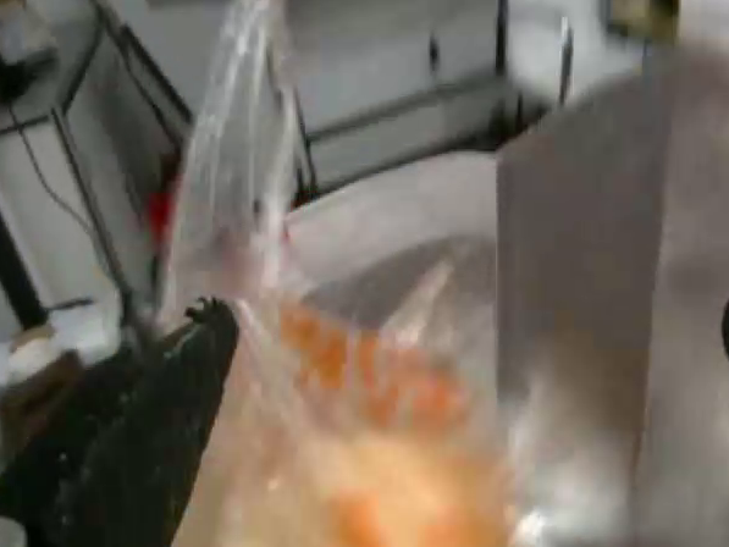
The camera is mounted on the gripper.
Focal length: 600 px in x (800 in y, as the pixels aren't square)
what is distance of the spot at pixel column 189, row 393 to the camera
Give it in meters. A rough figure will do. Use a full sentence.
The spot at pixel column 189, row 393 is at a depth of 0.1 m.
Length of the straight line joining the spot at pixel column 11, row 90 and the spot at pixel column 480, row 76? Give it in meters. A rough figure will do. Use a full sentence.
distance from the spot at pixel column 11, row 90 to the spot at pixel column 480, row 76 is roughly 2.0 m
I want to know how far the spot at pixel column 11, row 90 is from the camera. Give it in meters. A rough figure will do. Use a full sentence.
The depth of the spot at pixel column 11, row 90 is 1.7 m.
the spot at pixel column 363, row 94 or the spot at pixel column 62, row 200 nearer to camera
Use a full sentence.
Out of the spot at pixel column 363, row 94 and the spot at pixel column 62, row 200, closest to the camera is the spot at pixel column 62, row 200.
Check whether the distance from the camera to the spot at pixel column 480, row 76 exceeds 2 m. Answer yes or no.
yes
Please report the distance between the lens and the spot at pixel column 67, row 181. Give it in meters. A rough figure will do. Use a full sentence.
The z-distance from the camera to the spot at pixel column 67, row 181 is 1.7 m.
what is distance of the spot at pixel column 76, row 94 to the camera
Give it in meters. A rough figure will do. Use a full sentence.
Seen from the camera, the spot at pixel column 76, row 94 lies at a depth of 1.8 m.
